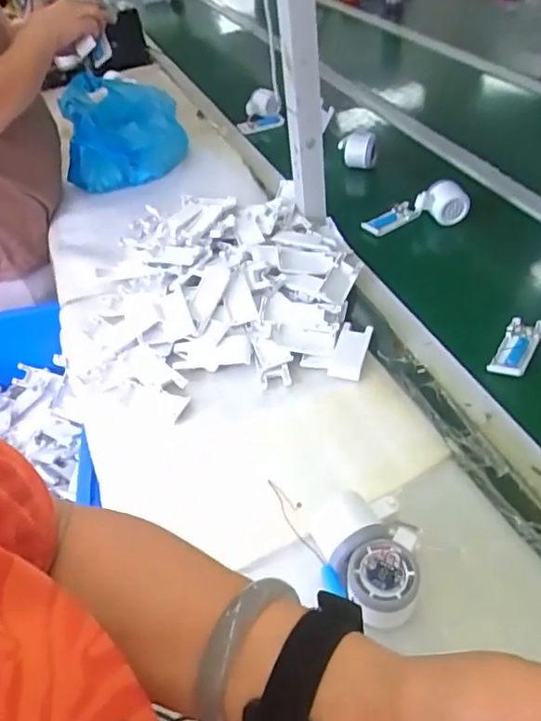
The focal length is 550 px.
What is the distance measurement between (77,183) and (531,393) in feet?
2.968

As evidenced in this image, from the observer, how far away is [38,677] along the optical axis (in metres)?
0.174

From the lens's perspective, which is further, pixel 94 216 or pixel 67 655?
pixel 94 216

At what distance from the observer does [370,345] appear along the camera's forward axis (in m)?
0.718

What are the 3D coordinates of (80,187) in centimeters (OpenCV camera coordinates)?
(-37.8, -34.5, 109.8)

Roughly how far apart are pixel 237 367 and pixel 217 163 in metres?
0.589

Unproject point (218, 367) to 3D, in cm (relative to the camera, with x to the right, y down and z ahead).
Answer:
(-6.6, 0.9, 70.2)

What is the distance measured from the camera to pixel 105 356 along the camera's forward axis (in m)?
0.732

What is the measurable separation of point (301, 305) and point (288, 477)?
26.3cm

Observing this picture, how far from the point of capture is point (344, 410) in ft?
2.045

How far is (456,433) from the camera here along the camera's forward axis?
61.3 centimetres

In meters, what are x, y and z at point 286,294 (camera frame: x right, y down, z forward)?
(0.023, -0.092, 0.775)

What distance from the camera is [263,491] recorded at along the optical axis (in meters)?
0.575

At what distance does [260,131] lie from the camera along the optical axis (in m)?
1.292

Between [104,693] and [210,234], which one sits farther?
[210,234]

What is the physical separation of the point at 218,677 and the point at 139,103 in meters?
1.081

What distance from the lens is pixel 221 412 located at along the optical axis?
2.154ft

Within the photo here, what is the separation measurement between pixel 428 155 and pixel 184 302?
2.081 feet

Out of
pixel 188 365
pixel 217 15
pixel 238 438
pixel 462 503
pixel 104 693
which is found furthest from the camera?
pixel 217 15

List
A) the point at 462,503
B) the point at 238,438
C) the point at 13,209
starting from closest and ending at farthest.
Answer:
the point at 462,503, the point at 238,438, the point at 13,209

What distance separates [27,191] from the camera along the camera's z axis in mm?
973

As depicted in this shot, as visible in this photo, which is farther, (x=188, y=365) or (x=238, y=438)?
(x=188, y=365)

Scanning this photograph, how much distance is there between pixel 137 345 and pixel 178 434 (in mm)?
144
